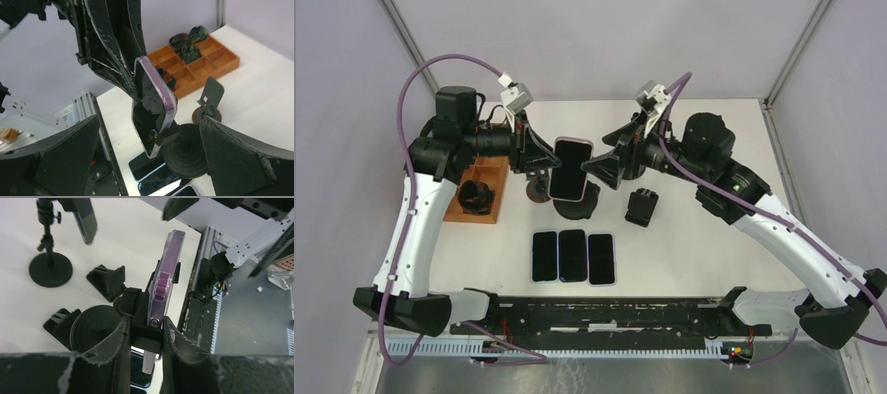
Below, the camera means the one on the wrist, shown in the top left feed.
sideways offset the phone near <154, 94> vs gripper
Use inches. right by 0.2
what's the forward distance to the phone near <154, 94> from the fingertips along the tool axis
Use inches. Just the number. 1.1
